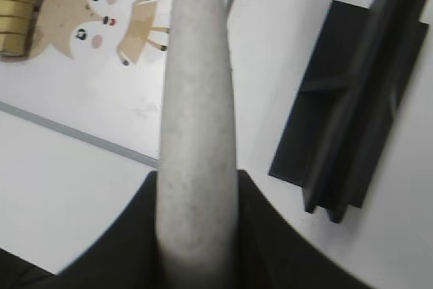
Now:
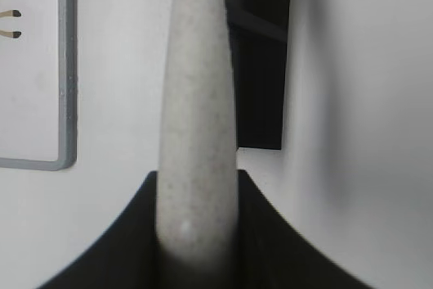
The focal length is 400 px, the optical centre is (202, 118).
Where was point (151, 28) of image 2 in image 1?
[278, 77]
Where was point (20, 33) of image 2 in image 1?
[166, 47]
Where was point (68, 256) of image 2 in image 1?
hidden
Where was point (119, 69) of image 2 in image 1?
[239, 102]
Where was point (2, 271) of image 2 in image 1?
[77, 240]
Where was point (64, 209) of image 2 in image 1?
hidden
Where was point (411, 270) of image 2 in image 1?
out of view
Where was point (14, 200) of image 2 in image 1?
[111, 183]
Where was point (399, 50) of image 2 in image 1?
out of view
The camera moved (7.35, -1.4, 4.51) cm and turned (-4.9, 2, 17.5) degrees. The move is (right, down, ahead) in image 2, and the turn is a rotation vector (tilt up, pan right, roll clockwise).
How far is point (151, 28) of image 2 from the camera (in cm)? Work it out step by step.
In image 1: (278, 77)
Lens distortion: small
Without the rotation = (278, 77) rotated by (4.9, -2, -17.5) degrees = (244, 24)
Parallax in x = 244 − 151 = 93 px
Pixels from centre = 244 − 202 = 42 px
Depth = (focal length × move right − pixels from centre × move ahead) / parallax = (400 × 7.35 − 42 × 4.51) / 93 = (2940 − 189.42) / 93 = 2750.58 / 93 = 29.6 cm
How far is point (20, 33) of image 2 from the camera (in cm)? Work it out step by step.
In image 1: (166, 47)
Lens distortion: small
Without the rotation = (166, 47) rotated by (4.9, -2, -17.5) degrees = (126, 28)
Parallax in x = 126 − 20 = 106 px
Pixels from centre = 126 − 202 = -76 px
Depth = (focal length × move right − pixels from centre × move ahead) / parallax = (400 × 7.35 − (-76) × 4.51) / 106 = (2940 − (-342.76)) / 106 = 3282.76 / 106 = 31.0 cm
